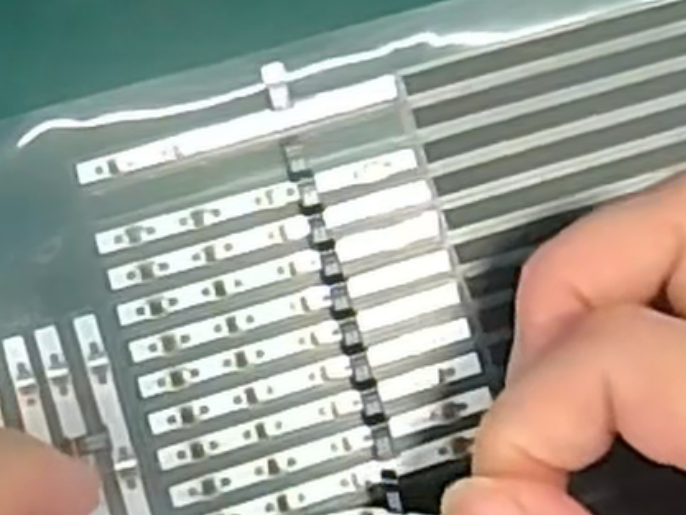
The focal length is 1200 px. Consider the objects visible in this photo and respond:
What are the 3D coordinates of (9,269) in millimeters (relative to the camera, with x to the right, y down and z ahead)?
(-58, 2, 205)

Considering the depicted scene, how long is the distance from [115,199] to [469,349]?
70 mm

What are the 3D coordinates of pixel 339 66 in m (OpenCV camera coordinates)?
(-0.001, -0.035, 0.220)

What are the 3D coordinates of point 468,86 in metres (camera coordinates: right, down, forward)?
(0.023, -0.032, 0.228)

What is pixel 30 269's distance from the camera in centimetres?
20.5

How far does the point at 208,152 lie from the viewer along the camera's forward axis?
215 millimetres

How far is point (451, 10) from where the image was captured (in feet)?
0.750

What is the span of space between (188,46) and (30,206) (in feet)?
0.134

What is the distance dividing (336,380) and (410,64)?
0.197ft

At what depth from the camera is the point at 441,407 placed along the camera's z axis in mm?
219

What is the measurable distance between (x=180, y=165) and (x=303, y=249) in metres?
0.027

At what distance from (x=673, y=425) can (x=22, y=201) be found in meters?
0.112

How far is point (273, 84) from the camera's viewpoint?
0.711 feet

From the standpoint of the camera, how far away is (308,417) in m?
0.215

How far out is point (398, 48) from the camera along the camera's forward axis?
224 mm

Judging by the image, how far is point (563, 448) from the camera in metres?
0.193

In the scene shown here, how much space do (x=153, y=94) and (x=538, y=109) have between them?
2.88 inches

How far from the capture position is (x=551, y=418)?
193 millimetres
